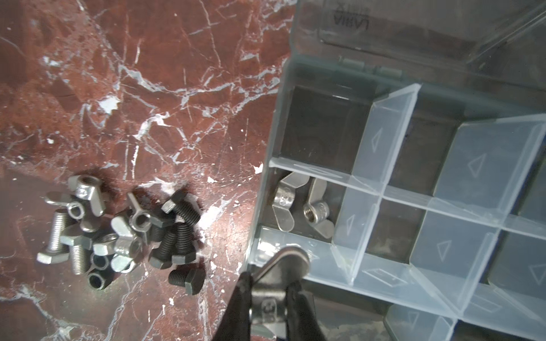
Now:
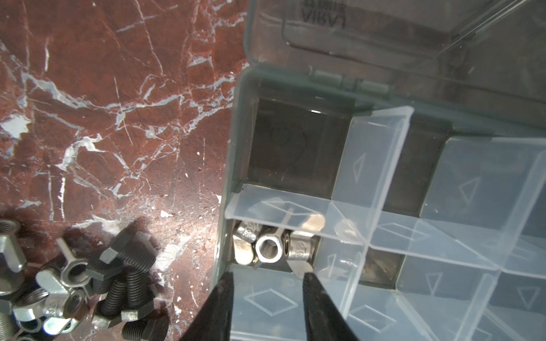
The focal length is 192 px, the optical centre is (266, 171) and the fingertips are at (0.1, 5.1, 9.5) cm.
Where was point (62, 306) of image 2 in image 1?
[128, 246]
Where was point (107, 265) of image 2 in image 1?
[166, 214]
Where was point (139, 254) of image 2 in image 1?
[189, 210]
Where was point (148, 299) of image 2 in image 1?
[193, 250]
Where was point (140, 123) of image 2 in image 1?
[199, 104]
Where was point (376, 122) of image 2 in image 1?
[392, 104]
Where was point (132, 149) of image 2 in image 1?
[191, 125]
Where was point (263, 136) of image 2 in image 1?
[296, 118]
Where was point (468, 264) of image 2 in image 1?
[470, 220]
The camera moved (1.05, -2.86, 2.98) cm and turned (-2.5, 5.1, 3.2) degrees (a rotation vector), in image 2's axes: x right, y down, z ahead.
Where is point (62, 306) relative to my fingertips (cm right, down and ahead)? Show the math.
Match in image 1: (128, 246)
Lens distortion: small
With the camera's turn undone = (128, 246) rotated by (2.5, -5.1, -3.2) degrees = (108, 250)
Parallax in y = 250 - 306 = -56 px
Pixels from centre = 250 - 171 = 79 px
Depth = (focal length · move down - pixels from centre · move ahead) / parallax = (192 · (-2.86) - 79 · 2.98) / (-56) = (-549.12 - 235.42) / (-56) = -784.54 / (-56) = 14.0 cm
Right of the camera ≈ -15.0 cm
Down from the camera ≈ 9.2 cm
From the fingertips = (right, down, depth) - fingertips = (-15.0, 9.2, 14.0) - (0.1, 5.1, 9.5) = (-15.1, 4.1, 4.5) cm
Between the fingers? no
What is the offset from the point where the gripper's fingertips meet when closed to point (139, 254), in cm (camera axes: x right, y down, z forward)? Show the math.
Match in image 1: (189, 210)
Lens distortion: small
With the camera's turn undone = (189, 210) rotated by (2.5, -5.1, -3.2) degrees = (171, 208)
Parallax in y = 208 - 254 = -46 px
Pixels from centre = 208 - 171 = 37 px
Depth = (focal length · move down - pixels from centre · move ahead) / parallax = (192 · (-2.86) - 37 · 2.98) / (-46) = (-549.12 - 110.26) / (-46) = -659.38 / (-46) = 14.3 cm
Right of the camera ≈ -9.5 cm
Down from the camera ≈ 5.8 cm
From the fingertips = (right, down, depth) - fingertips = (-9.5, 5.8, 14.3) - (0.1, 5.1, 9.5) = (-9.6, 0.7, 4.8) cm
Between the fingers? no
